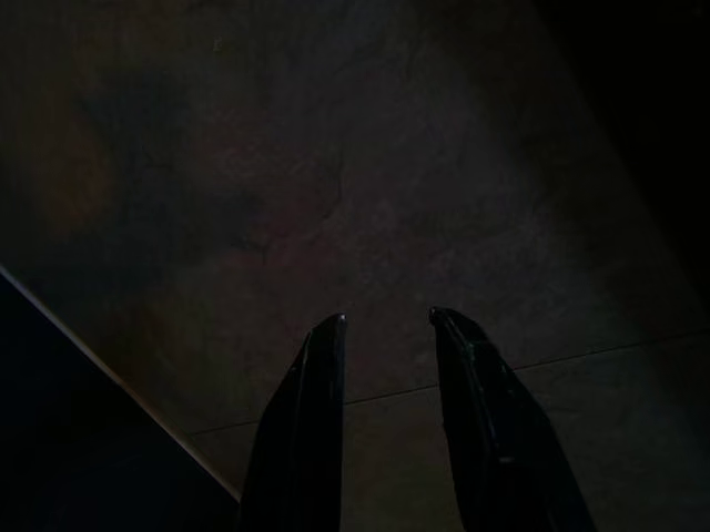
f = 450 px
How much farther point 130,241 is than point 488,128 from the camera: 12 cm.
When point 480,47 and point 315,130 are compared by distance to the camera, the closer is point 480,47.
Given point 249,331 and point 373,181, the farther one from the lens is point 249,331.
